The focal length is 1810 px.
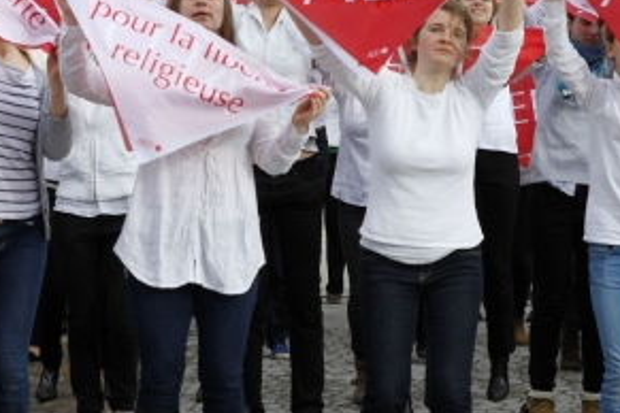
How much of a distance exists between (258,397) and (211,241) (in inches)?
66.7

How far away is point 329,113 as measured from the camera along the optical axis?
9.00 m

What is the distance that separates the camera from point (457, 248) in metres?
6.26

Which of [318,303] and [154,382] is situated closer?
[154,382]

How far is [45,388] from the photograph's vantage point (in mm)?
8680

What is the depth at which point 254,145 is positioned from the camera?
6386 mm

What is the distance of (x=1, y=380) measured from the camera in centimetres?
639

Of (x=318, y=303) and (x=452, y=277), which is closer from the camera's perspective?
(x=452, y=277)

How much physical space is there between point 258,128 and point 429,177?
0.63 metres

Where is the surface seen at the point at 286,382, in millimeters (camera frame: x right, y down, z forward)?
(-119, 894, 9252)

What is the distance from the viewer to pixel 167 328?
20.4 feet

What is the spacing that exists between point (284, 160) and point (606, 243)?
126 cm

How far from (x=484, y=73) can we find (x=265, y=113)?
0.79m

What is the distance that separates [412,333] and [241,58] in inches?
44.6

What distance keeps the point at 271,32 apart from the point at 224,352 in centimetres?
191

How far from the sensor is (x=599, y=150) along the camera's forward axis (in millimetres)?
6737

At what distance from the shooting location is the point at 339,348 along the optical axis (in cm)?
1022

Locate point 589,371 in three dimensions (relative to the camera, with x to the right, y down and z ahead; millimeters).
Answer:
(1209, 715, 7856)

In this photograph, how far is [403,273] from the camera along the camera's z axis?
20.5 feet

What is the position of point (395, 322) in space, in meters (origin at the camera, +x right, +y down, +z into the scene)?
(0.30, 0.40, 6.28)
